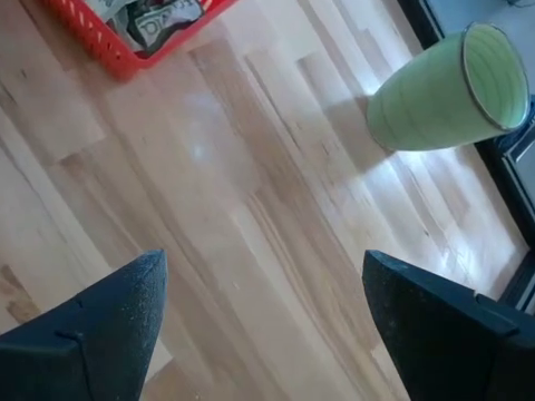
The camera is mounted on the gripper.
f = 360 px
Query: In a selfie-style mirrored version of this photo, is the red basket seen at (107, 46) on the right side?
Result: yes
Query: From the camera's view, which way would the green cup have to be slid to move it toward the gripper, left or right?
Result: left
